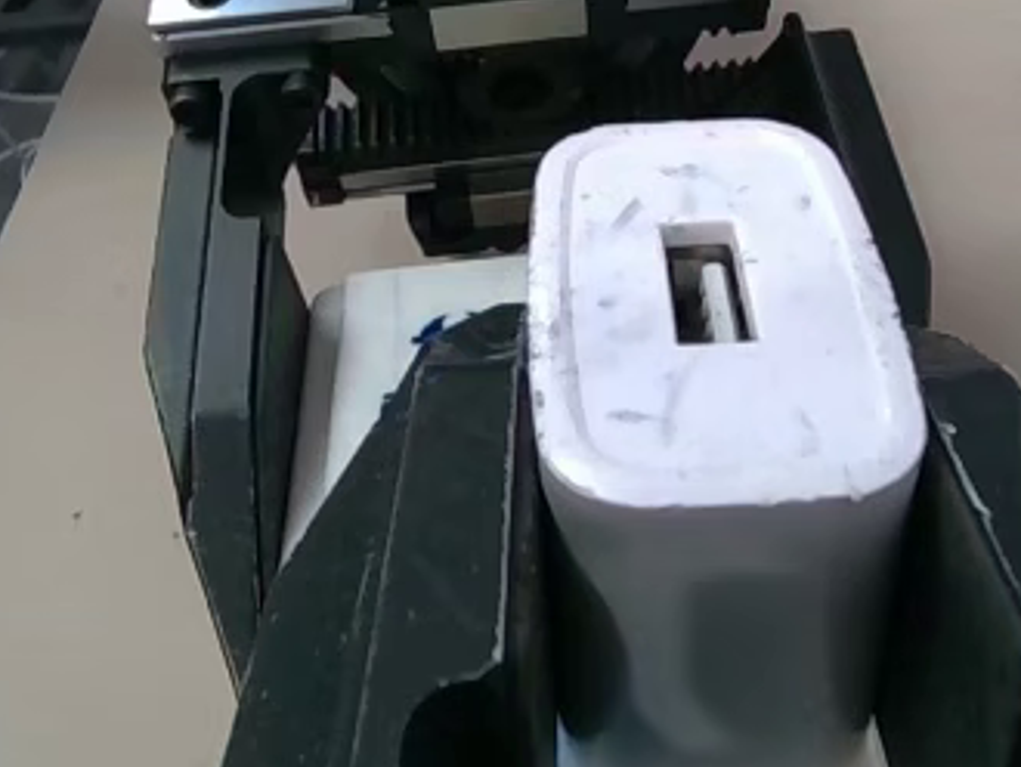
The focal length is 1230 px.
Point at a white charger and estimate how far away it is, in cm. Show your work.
Pixel: (731, 419)
Opposite edges: (556, 519), (907, 492)
Size in the image = sqrt((907 - 556)^2 + (519 - 492)^2) = 352 px
True size ≈ 2.0 cm
Depth = focal length * true size / size in the image = 1230 * 2.0 / 352 = 7.0 cm
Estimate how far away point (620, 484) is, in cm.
6.8
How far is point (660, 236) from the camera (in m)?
0.083
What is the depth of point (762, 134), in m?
0.093
